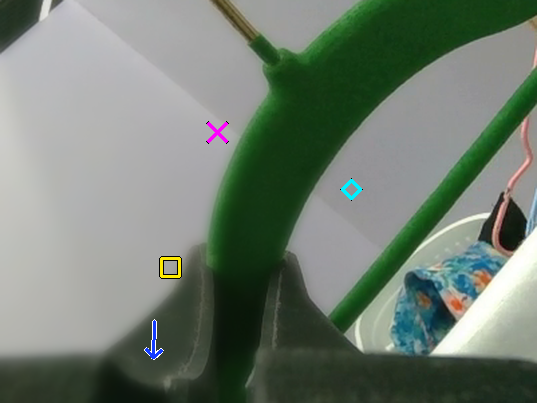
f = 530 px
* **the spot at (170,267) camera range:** 36.4in
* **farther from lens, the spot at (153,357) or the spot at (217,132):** the spot at (217,132)
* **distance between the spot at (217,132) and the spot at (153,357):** 39.0in
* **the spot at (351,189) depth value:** 41.0in
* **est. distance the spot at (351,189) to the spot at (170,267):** 15.0in
